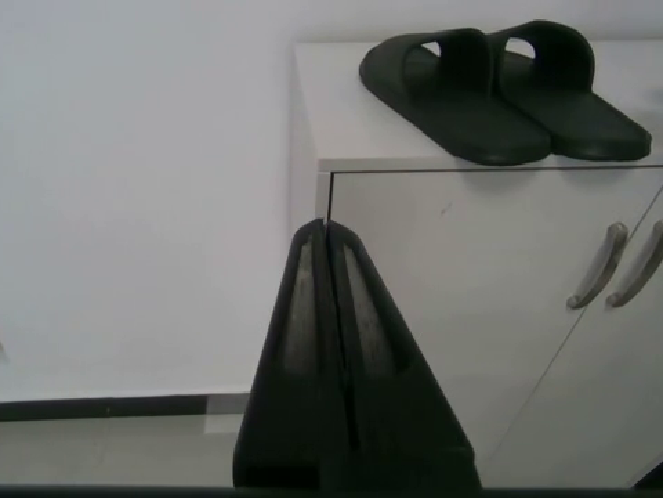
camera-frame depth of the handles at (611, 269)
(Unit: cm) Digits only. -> 43.3
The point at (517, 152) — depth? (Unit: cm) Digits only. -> 32.9
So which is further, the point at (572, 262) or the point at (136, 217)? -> point at (136, 217)
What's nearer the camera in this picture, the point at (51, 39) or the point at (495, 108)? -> point at (495, 108)
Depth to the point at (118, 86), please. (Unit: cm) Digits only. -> 56.6
